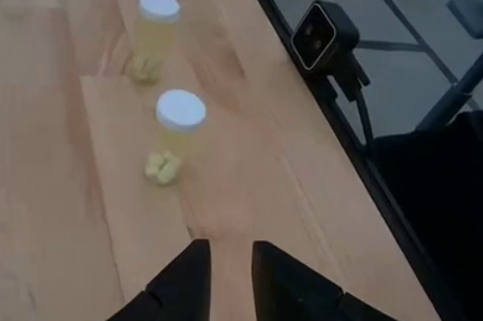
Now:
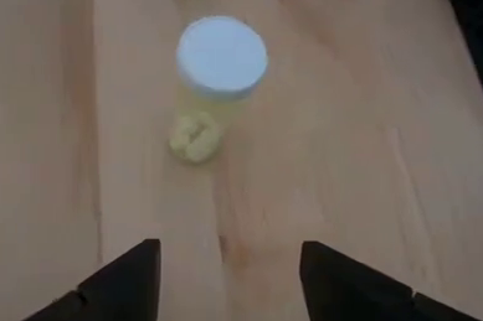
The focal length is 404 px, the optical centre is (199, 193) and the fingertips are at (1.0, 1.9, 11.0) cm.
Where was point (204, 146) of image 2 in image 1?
[169, 172]
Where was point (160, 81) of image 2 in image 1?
[133, 137]
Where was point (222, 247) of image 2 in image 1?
[191, 235]
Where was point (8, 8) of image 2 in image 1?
[27, 97]
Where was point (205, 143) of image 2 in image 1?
[170, 170]
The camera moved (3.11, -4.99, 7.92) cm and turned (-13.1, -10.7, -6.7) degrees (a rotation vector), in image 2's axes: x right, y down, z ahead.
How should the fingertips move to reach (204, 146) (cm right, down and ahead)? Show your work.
In image 1: (169, 172)
Lens distortion: small
Without the rotation = (169, 172) rotated by (13.1, 10.7, 6.7) degrees = (254, 77)
Disparity in y = 77 - 146 = -69 px
Pixels from centre = 77 - 193 = -116 px
Depth = (focal length × move down - pixels from centre × move ahead) / disparity = (404 × (-4.99) - (-116) × 7.92) / (-69) = (-2015.96 - (-918.72)) / (-69) = -1097.24 / (-69) = 15.9 cm
Right of the camera = (x - centre x) × depth / focal length = (204 - 199) × 15.9 / 404 = 0.2 cm
Down from the camera = (y - centre y) × depth / focal length = (146 - 193) × 15.9 / 404 = -1.8 cm
From the fingertips = (right, down, depth) - fingertips = (0.2, -1.8, 15.9) - (1.0, 1.9, 11.0) = (-0.8, -3.7, 4.9) cm
Would the fingertips close on that exact spot? no
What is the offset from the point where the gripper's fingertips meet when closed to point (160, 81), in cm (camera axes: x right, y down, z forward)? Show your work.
In image 1: (133, 137)
Lens distortion: small
Without the rotation = (133, 137) rotated by (13.1, 10.7, 6.7) degrees = (220, 36)
Disparity in x = 220 - 160 = 60 px
Pixels from centre = 220 - 199 = 21 px
Depth = (focal length × move right - pixels from centre × move ahead) / disparity = (404 × 3.11 - 21 × 7.92) / 60 = (1256.44 - 166.32) / 60 = 1090.12 / 60 = 18.2 cm
Right of the camera = (x - centre x) × depth / focal length = (160 - 199) × 18.2 / 404 = -1.8 cm
Down from the camera = (y - centre y) × depth / focal length = (81 - 193) × 18.2 / 404 = -5.0 cm
From the fingertips = (right, down, depth) - fingertips = (-1.8, -5.0, 18.2) - (1.0, 1.9, 11.0) = (-2.8, -6.9, 7.2) cm
Would the fingertips close on that exact spot? no
